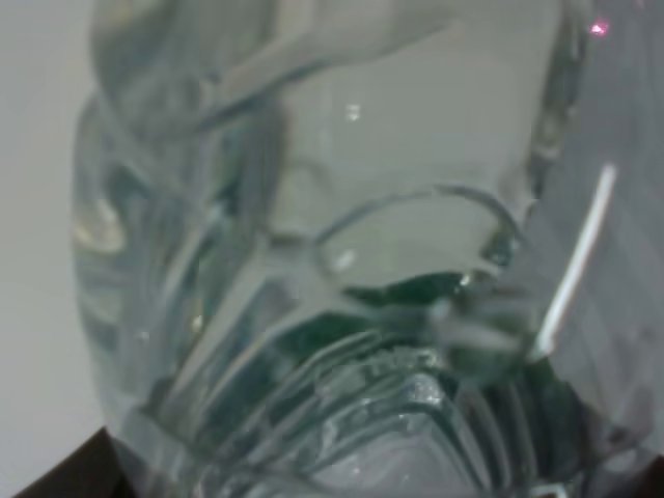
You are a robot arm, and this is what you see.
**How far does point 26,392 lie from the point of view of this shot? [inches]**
10.5 inches

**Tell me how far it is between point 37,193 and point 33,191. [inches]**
0.1 inches

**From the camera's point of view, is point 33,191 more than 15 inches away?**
nope

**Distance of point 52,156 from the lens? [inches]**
7.8 inches

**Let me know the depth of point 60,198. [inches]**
8.4 inches

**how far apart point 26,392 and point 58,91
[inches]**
5.6 inches

